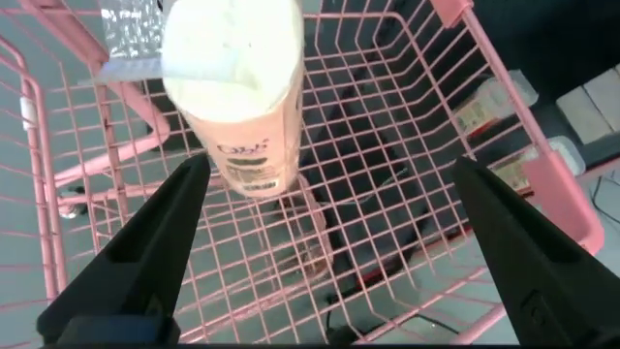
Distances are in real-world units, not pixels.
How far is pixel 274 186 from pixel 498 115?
1.169 feet

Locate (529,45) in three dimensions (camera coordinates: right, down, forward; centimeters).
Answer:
(44.1, -26.8, 63.5)

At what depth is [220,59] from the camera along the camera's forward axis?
15.1 cm

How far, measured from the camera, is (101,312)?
67mm

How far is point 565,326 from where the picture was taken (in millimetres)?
74

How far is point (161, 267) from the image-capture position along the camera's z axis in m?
0.09

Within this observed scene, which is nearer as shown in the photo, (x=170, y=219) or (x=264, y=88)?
(x=170, y=219)

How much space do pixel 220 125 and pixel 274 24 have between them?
0.193 ft

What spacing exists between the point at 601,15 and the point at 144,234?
0.90 m

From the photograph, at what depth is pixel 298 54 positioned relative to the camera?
161 mm

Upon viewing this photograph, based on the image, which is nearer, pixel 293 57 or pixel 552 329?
pixel 552 329

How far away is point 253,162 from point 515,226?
15.4 centimetres

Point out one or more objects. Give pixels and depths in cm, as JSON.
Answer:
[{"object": "pack", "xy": [237, 93], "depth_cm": 15.1}]

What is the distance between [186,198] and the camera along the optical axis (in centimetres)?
10.8

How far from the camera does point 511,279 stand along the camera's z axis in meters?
0.09

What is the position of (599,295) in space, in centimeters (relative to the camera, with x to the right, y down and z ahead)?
(6.7, 2.7, 7.3)

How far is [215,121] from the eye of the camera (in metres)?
0.15

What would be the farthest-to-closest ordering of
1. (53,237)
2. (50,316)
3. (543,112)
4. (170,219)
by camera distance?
1. (543,112)
2. (53,237)
3. (170,219)
4. (50,316)
